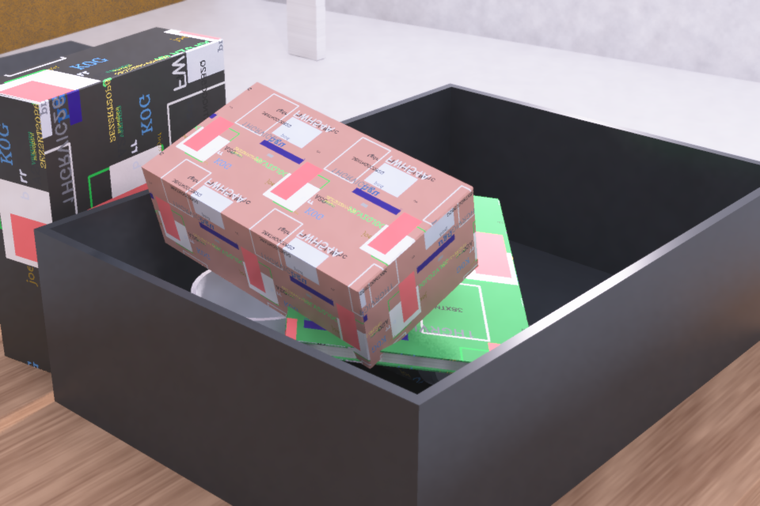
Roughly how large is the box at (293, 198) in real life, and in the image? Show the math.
Physical span ≈ 18.5 cm
Edges: (187, 133), (448, 294)
Apparent span = sqrt((448 - 187)^2 + (294 - 133)^2) = 307 px
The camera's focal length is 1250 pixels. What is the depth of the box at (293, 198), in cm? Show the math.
Depth = focal length * physical span / apparent span = 1250 * 18.5 / 307 = 75.3 cm
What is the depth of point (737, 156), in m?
0.865
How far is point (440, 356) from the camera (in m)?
0.693
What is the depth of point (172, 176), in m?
0.724
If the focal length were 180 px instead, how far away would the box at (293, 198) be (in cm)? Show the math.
Depth = focal length * physical span / apparent span = 180 * 18.5 / 307 = 10.8 cm
